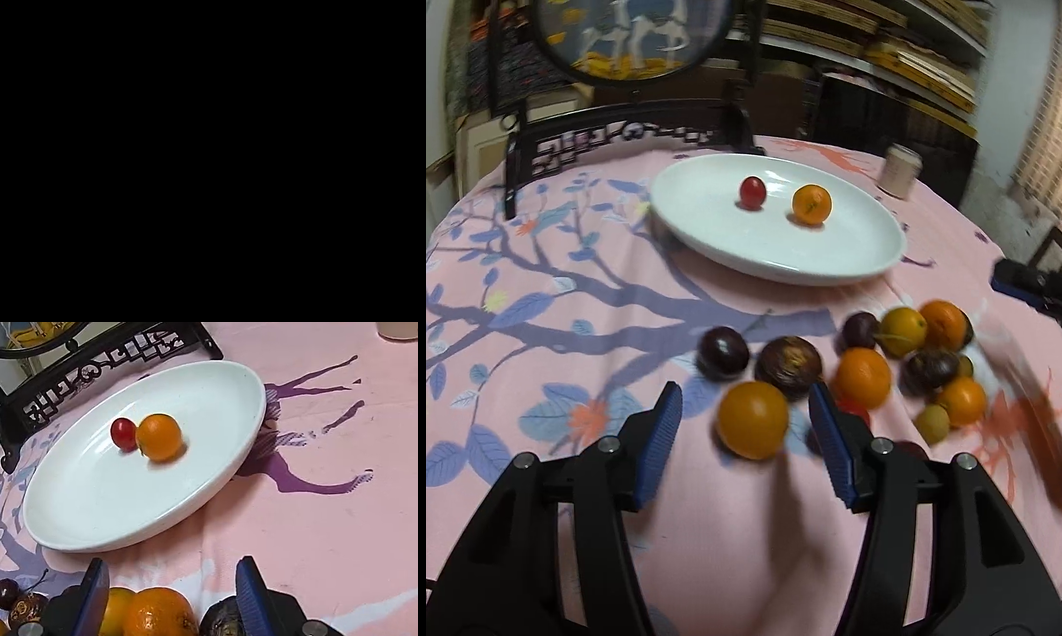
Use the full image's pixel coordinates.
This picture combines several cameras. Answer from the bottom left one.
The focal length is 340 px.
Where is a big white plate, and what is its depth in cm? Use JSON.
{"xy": [234, 395], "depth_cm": 31.7}
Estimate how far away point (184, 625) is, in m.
0.162
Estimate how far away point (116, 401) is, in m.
0.412
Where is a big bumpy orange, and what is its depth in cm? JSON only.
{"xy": [161, 626], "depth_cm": 15.6}
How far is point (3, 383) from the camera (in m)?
1.388
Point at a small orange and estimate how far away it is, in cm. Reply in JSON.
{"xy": [159, 437], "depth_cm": 29.2}
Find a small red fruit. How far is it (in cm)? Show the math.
Position in the image: (122, 432)
Edges: (122, 417), (124, 451)
Size in pixels = √((124 − 122)² + (451 − 417)²) = 34 px
Actual size ≈ 3.5 cm
Depth = focal length × actual size ÷ size in pixels = 340 × 3.5 ÷ 34 = 35.0 cm
